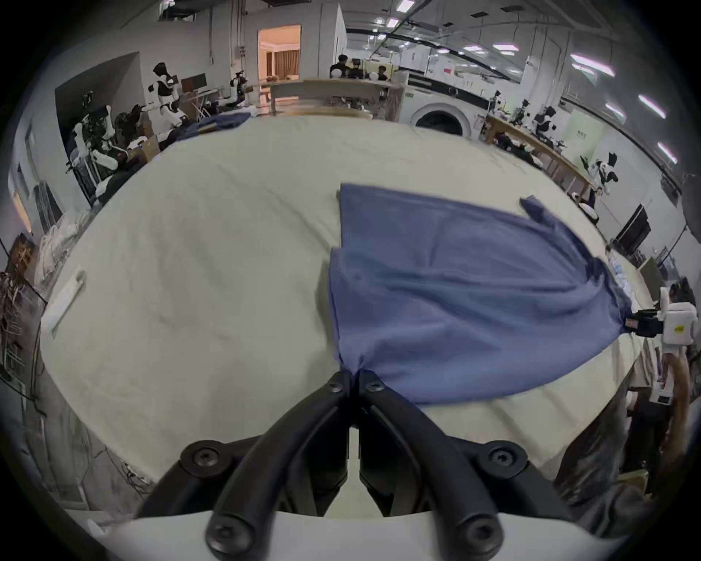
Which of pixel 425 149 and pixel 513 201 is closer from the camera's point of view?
pixel 513 201

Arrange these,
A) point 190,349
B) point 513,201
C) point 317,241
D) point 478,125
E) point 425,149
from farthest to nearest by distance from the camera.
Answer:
point 478,125 → point 425,149 → point 513,201 → point 317,241 → point 190,349

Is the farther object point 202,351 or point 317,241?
point 317,241

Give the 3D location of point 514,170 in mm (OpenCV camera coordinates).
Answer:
(651, -440, 580)

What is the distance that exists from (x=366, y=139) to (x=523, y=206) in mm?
460

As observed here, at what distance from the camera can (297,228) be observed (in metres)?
0.25

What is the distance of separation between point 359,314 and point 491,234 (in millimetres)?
248

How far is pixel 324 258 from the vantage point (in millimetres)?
225

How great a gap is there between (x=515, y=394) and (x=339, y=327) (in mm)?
193

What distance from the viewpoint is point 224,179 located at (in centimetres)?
31.1

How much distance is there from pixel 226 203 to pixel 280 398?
282mm

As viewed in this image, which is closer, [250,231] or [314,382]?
[314,382]

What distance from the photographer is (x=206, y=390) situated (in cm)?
13.6

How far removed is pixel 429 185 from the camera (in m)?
0.36

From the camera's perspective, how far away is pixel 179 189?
0.30 m

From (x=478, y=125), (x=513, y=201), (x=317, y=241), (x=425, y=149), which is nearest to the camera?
(x=317, y=241)

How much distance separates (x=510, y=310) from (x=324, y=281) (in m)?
0.21

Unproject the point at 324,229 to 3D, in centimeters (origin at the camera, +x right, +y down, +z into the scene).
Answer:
(-3.3, -6.5, 25.2)

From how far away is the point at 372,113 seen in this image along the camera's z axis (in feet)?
4.11

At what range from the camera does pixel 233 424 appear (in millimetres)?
126

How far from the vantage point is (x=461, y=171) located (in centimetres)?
43.9

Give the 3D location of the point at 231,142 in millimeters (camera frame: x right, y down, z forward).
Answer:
(-337, -391, 441)

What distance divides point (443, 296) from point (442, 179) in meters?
0.32
